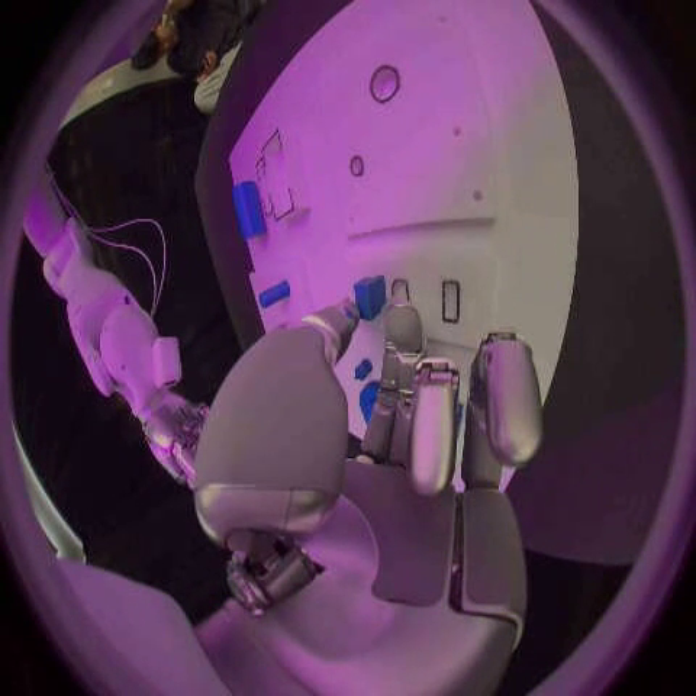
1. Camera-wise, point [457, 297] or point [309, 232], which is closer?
point [457, 297]
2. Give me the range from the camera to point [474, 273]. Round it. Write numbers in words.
eleven centimetres
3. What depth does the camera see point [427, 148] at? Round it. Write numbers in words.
nine centimetres
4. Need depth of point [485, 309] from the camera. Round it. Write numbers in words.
eleven centimetres
